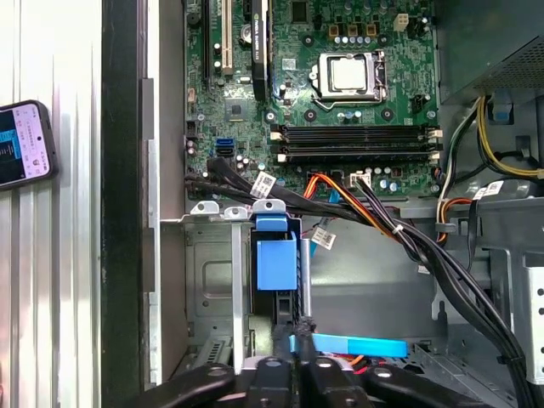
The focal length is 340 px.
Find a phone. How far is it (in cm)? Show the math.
Position in the image: (23, 143)
Endpoints: (28, 100), (28, 181)
Apparent span = 181 - 100 = 81 px
Physical span ~ 7.9 cm
Distance from the camera = focal length * physical span / apparent span = 340 * 7.9 / 81 = 33.2 cm
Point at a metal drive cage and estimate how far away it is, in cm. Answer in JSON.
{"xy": [207, 286], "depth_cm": 32.7}
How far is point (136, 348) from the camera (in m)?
0.157
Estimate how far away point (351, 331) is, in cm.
33.0
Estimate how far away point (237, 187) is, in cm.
26.2
